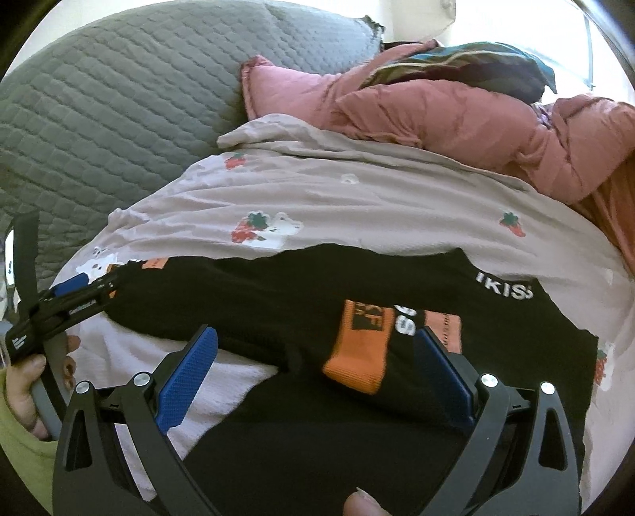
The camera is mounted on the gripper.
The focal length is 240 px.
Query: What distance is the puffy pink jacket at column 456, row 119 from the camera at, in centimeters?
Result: 36.2cm
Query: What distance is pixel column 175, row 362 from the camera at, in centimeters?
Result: 7.8cm
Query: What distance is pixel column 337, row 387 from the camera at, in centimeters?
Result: 18.3cm
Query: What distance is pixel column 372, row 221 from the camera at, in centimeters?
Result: 33.5cm
